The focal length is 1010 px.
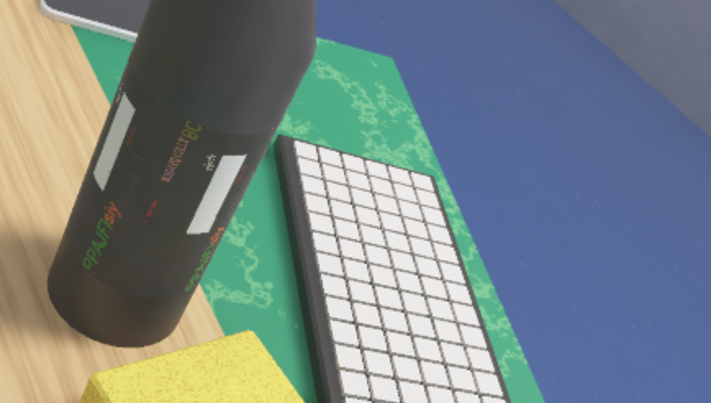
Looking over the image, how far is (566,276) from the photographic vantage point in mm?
2285

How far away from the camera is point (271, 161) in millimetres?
718

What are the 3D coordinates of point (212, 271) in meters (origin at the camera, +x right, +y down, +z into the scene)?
(-0.086, 0.042, 0.605)

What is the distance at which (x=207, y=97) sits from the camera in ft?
1.43

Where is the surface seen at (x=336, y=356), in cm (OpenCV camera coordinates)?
(-1.1, 8.8, 57.4)

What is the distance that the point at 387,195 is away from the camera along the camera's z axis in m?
0.72

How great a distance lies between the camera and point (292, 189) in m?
0.68

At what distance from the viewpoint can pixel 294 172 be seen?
2.279ft

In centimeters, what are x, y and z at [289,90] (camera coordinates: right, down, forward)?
(-3.0, -4.9, 45.2)

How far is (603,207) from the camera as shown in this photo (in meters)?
2.61

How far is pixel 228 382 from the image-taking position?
0.49 metres

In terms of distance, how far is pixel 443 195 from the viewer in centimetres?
78.7
